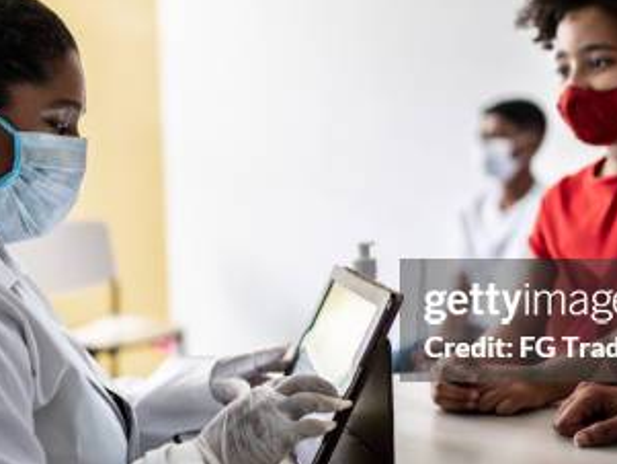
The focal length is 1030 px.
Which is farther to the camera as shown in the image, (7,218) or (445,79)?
(445,79)

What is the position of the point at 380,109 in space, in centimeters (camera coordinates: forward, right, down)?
(345, 24, -41)

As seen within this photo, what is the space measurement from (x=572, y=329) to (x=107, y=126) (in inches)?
121

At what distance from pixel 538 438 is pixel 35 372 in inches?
24.9

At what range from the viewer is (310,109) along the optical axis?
368cm

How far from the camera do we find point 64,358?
1252mm

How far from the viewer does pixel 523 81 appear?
3029 millimetres

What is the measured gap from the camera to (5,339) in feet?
3.75

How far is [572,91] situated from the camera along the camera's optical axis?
1838mm

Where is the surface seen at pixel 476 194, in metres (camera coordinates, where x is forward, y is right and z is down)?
(3.18, 0.52, -0.12)

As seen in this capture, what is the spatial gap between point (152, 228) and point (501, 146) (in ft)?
6.05

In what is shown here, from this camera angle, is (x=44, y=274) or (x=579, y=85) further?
(x=44, y=274)

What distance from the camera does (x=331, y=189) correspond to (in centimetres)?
364

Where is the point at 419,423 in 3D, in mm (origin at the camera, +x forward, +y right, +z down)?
(1413, 150, 259)

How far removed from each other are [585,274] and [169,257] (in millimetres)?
2744

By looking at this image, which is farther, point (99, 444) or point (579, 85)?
point (579, 85)

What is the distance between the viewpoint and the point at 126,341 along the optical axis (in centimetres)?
368

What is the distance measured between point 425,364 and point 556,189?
1.49ft

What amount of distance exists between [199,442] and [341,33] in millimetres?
2578

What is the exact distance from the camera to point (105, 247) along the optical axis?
414 cm

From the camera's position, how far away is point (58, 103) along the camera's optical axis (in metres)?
1.31

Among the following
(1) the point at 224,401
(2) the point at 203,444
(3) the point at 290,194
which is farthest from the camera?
(3) the point at 290,194

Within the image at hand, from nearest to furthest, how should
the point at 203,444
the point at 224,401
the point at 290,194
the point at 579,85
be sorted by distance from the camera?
the point at 203,444
the point at 224,401
the point at 579,85
the point at 290,194
